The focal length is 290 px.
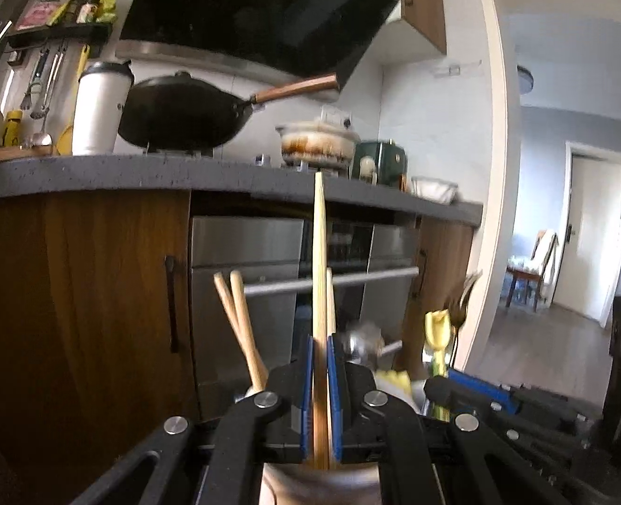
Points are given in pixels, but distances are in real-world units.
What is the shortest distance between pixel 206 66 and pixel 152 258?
0.804m

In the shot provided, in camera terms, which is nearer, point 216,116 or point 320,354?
point 320,354

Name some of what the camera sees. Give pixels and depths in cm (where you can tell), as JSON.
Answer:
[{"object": "stained pot", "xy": [318, 146], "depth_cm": 77.4}, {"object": "doorway", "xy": [594, 229]}, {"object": "black wok", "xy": [185, 111], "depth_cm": 48.8}, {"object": "white flask", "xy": [98, 106], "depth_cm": 26.6}, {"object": "dark counter", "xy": [134, 173], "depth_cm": 30.2}, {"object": "pale wooden chopstick", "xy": [320, 247]}]

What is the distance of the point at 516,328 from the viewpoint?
1910 mm

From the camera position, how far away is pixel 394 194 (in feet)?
2.018

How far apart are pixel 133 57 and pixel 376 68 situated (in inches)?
45.71

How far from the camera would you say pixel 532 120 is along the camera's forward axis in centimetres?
253.5

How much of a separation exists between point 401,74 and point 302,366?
155.1 cm

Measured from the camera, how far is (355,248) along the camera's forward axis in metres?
0.612

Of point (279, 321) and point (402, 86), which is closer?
point (279, 321)

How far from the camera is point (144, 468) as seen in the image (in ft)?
0.160

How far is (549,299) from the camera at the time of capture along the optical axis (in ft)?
8.296

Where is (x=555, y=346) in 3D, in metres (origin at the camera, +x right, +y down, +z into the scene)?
(1.913, 0.690, 1.560)

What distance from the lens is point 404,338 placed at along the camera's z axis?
2.717 ft

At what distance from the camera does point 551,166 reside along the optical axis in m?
2.431

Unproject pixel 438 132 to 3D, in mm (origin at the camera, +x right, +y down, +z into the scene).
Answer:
(558, -542, 1115)

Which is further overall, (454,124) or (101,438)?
(454,124)

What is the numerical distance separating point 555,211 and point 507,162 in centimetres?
259.9
